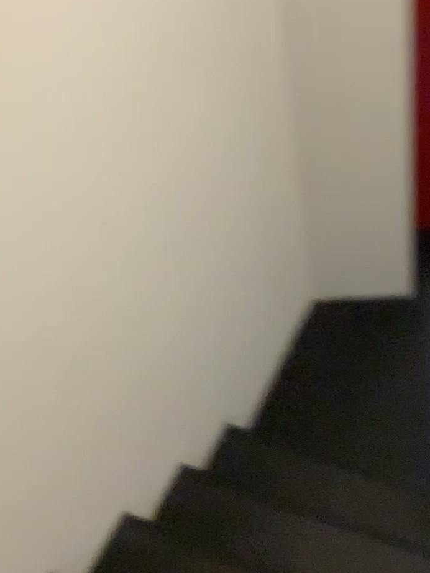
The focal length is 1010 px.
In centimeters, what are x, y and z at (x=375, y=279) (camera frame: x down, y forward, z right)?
(-2, 351, 56)

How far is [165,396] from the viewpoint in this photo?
2676 millimetres

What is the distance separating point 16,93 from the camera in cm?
178

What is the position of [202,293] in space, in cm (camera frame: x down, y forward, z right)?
(2, 276, -3)

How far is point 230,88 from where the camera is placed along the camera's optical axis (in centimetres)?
266

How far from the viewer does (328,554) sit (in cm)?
251

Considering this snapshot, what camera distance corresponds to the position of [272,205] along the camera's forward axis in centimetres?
311

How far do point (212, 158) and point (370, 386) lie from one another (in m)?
1.09

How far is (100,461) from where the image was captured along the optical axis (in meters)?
2.39

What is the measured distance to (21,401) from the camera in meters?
2.01

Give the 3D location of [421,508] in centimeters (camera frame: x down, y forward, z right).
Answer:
(61, 278, 57)

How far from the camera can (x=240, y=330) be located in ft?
10.1

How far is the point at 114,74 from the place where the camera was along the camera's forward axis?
2076 mm
